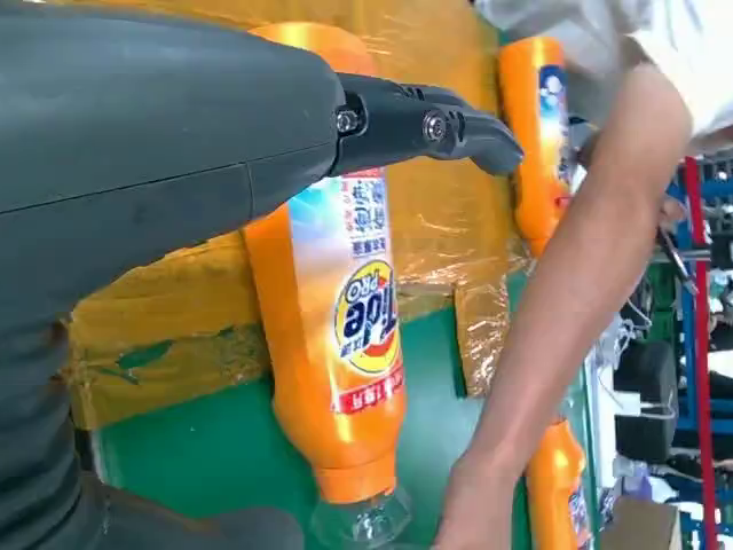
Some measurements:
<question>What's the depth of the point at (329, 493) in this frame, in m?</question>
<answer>Approximately 0.294 m.</answer>
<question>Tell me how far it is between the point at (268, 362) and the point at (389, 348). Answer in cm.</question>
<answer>Roughly 7.8 cm.</answer>
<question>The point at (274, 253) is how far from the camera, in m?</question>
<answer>Close to 0.270 m.</answer>
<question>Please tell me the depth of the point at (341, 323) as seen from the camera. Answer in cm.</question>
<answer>Its depth is about 26.9 cm.</answer>
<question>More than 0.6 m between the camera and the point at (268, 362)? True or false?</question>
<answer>false</answer>
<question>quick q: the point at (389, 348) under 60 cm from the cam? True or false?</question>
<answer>true</answer>
